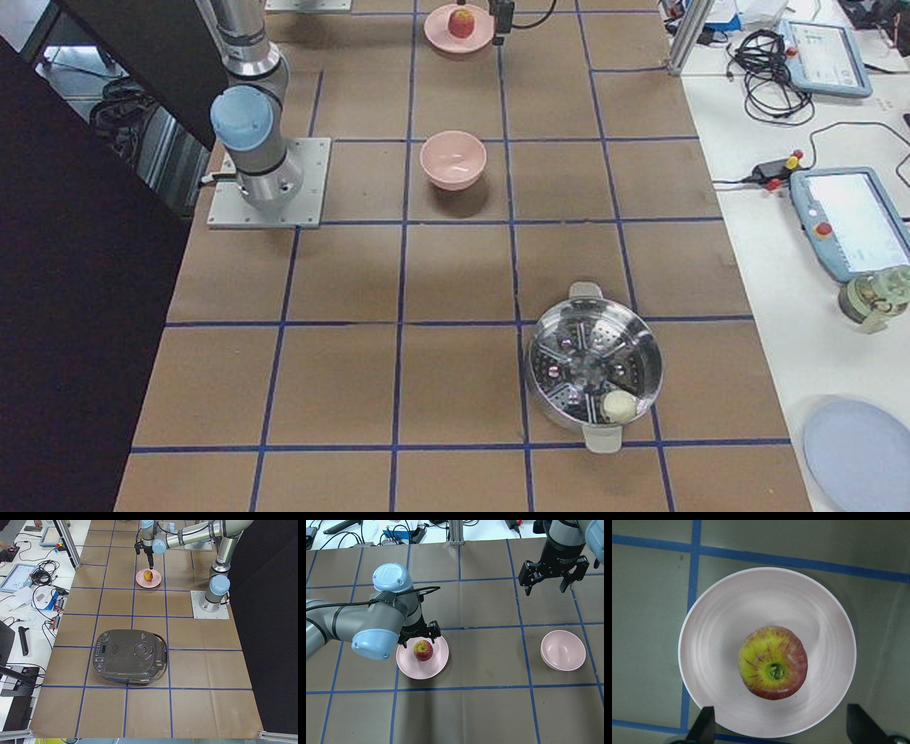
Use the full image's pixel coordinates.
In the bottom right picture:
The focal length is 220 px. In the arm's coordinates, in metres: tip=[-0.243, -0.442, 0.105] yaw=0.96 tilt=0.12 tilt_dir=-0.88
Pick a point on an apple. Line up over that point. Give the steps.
Apple: at (773, 662)
Where the gripper would land: (777, 687)
Error right in the picture ≈ -0.004 m
Error up in the picture ≈ 0.022 m
Picture right, in the arm's axes = (cos(yaw), sin(yaw)) = (cos(0.96), sin(0.96)) = (0.574, 0.819)
Picture up, in the arm's axes = (-sin(yaw), cos(yaw)) = (-0.819, 0.574)
Move = error right × picture right + error up × picture up = -0.004 × (0.574, 0.819) + 0.022 × (-0.819, 0.574) = (-0.020, 0.009) m
New position = tip + move = (-0.243, -0.442) + (-0.020, 0.009) = (-0.263, -0.433) m
Length of the move = √((-0.020)² + 0.009²) = 0.022 m
Lined up before the move (within 0.02 m)? 0.022 ≥ 0.02, so no
